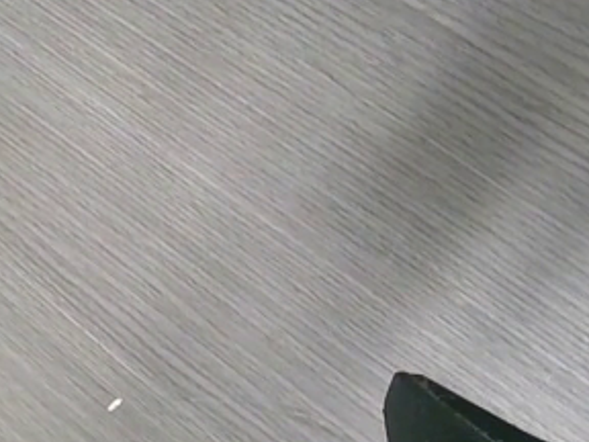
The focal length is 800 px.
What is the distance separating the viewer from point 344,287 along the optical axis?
284 millimetres

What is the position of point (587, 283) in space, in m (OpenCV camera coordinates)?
(0.088, 0.020, 0.259)

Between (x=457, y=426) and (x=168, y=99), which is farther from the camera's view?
(x=168, y=99)

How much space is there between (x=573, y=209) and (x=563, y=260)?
0.016m

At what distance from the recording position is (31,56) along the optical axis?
0.307m

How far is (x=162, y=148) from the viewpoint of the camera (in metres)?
0.296

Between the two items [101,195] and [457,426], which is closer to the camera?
[457,426]

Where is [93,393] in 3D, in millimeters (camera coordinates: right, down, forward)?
(-85, 73, 326)

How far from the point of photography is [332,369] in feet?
0.952

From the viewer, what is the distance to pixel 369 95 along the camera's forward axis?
0.270 m

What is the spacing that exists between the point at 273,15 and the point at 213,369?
13.1cm

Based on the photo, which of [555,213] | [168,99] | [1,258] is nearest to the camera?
[555,213]

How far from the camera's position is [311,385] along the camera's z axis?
294 millimetres

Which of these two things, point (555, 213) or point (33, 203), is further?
point (33, 203)

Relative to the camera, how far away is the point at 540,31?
25.1 centimetres

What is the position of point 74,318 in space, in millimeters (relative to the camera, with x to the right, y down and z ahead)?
(-91, 40, 322)

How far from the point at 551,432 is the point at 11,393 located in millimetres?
221

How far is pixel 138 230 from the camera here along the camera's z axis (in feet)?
1.003

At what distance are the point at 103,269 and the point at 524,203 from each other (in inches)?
6.18

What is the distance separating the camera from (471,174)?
264 millimetres

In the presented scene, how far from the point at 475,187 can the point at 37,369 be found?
0.641ft

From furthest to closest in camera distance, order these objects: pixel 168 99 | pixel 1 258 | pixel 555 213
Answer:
pixel 1 258 > pixel 168 99 > pixel 555 213
